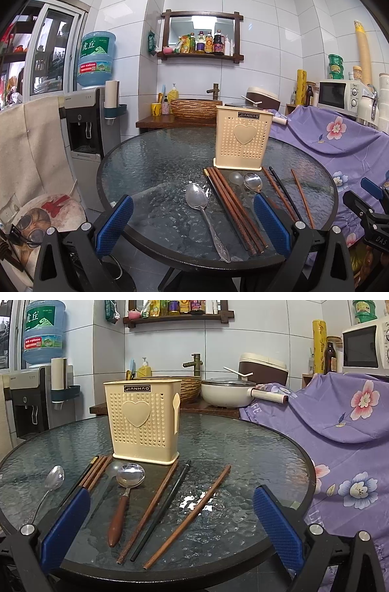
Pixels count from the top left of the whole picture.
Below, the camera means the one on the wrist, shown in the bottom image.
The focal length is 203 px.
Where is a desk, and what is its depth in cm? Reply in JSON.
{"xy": [252, 446], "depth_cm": 47.0}
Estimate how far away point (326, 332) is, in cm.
92.3
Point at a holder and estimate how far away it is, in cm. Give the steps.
Pixel: (143, 423)
Opposite edges: (141, 461), (142, 379)
Size in the image = √((142 - 141)² + (461 - 379)²) = 82 px
Real size ≈ 15.8 cm
Distance from the camera = focal length × real size / size in the image = 203 × 15.8 / 82 = 39.1 cm
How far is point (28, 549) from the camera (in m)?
0.05
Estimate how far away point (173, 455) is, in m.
0.39
